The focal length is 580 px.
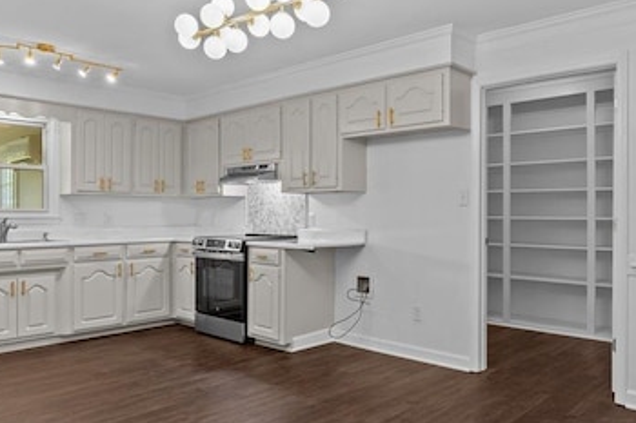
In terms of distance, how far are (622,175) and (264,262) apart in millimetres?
2939

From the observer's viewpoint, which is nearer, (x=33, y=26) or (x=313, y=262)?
(x=33, y=26)

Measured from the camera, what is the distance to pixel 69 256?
5.47 meters

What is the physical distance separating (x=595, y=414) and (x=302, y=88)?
11.3 ft

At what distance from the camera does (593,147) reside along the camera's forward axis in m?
5.45

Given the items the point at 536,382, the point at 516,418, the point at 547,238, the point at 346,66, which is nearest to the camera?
the point at 516,418

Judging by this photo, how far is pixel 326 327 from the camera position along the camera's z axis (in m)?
5.24

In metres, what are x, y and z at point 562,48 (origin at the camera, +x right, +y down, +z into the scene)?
(1.67, -1.11, 3.79)

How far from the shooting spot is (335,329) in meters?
5.29

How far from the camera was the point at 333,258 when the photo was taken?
5371mm

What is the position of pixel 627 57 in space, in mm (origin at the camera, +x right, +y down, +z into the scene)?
(1955, -972, 3476)

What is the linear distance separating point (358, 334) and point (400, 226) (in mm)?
1070

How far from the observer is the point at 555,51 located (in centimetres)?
383

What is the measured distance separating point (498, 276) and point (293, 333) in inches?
100.0

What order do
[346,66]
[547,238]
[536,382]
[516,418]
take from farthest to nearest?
[547,238], [346,66], [536,382], [516,418]

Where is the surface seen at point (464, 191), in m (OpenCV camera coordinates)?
(1.13, -0.15, 4.34)

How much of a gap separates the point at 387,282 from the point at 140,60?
9.38 feet

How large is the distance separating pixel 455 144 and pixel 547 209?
7.44 ft

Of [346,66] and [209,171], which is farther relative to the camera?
[209,171]

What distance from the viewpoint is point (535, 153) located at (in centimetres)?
618

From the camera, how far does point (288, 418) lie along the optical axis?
3.36 metres

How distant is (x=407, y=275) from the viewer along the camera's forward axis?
4.73 metres

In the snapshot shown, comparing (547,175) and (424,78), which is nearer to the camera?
(424,78)
